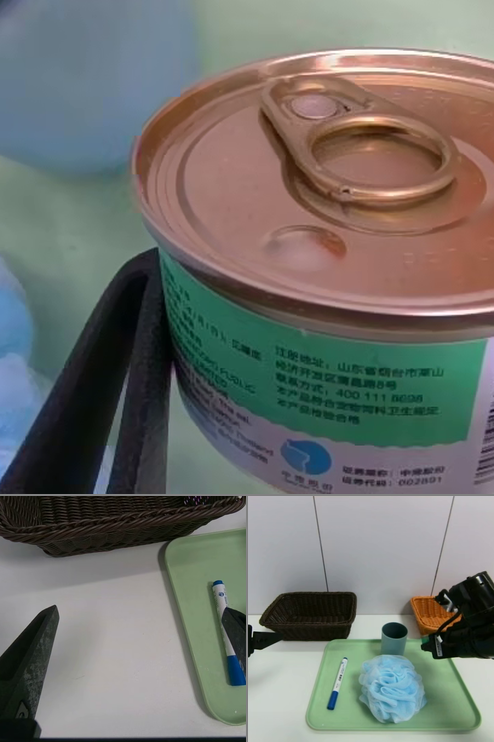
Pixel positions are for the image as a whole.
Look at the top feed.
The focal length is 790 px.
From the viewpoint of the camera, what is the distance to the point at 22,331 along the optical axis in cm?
19.0

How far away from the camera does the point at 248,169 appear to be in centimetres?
11.1

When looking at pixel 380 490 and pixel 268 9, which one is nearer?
pixel 380 490

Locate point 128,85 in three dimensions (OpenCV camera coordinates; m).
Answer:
(-0.027, -0.037, 0.185)

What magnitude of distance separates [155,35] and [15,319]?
0.073 metres

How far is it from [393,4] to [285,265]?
15.7 centimetres

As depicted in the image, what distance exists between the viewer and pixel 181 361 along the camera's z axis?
0.113 metres

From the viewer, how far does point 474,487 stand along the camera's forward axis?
101mm

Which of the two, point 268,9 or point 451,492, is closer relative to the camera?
point 451,492

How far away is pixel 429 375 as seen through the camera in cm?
8.9

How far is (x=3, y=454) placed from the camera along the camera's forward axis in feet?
0.521

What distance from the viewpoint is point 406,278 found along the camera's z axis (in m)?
0.091

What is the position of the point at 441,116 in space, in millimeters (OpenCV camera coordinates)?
(30, -20, 120)

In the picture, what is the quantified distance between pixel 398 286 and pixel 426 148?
0.031 m

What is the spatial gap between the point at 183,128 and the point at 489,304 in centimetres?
5.5

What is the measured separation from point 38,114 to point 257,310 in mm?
98

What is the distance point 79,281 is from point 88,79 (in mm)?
79

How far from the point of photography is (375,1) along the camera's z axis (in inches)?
9.03

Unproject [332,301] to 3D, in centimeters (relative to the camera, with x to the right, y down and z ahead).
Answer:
(1.0, 0.6, 8.6)

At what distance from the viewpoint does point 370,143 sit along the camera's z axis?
11.5cm
